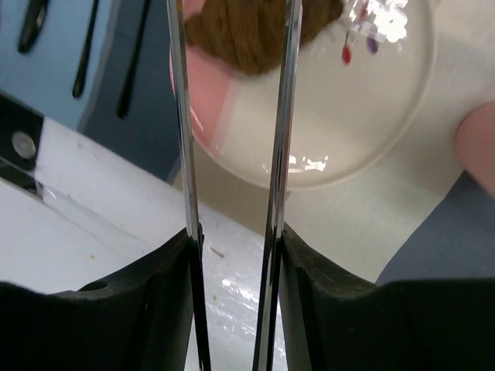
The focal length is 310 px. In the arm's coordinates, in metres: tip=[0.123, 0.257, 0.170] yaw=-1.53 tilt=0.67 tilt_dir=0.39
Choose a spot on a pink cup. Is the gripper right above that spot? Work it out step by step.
Pink cup: pixel (479, 146)
Where the gripper would land: (284, 170)
Error right in the picture ≈ 0.135 m
Error up in the picture ≈ 0.031 m
Picture right, in the arm's axes = (cos(yaw), sin(yaw)) = (cos(-1.53), sin(-1.53)) = (0.041, -0.999)
Picture up, in the arm's axes = (-sin(yaw), cos(yaw)) = (0.999, 0.041)
Move = error right · picture right + error up · picture up = 0.135 · (0.041, -0.999) + 0.031 · (0.999, 0.041) = (0.037, -0.134) m
New position = tip + move = (0.123, 0.257) + (0.037, -0.134) = (0.160, 0.123) m
Distance to move = √(0.037² + (-0.134)²) = 0.139 m
Lined up (within 0.02 m)? 0.139 ≥ 0.02, so no
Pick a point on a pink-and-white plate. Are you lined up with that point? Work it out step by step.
Pink-and-white plate: pixel (348, 117)
Where the gripper would land: (284, 170)
Error right in the picture ≈ 0.054 m
Error up in the picture ≈ 0.049 m
Picture right, in the arm's axes = (cos(yaw), sin(yaw)) = (cos(-1.53), sin(-1.53)) = (0.041, -0.999)
Picture up, in the arm's axes = (-sin(yaw), cos(yaw)) = (0.999, 0.041)
Move = error right · picture right + error up · picture up = 0.054 · (0.041, -0.999) + 0.049 · (0.999, 0.041) = (0.051, -0.052) m
New position = tip + move = (0.123, 0.257) + (0.051, -0.052) = (0.174, 0.205) m
Distance to move = √(0.051² + (-0.052)²) = 0.073 m
Lined up (within 0.02 m)? 0.073 ≥ 0.02, so no
